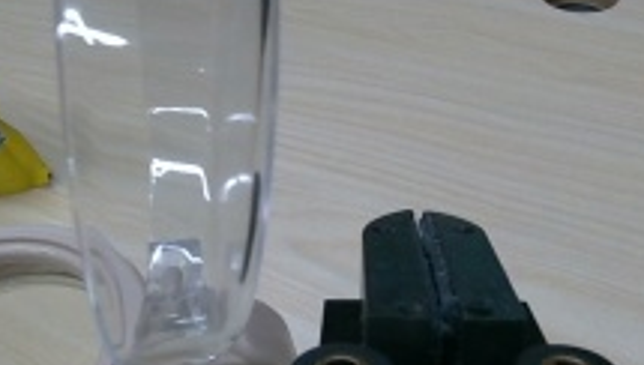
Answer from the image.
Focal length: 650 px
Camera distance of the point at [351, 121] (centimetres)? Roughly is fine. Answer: 34
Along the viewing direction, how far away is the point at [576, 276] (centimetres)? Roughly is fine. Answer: 25
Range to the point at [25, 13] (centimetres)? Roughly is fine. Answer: 48
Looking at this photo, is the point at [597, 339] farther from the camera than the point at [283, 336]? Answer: yes
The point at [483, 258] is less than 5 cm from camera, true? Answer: no
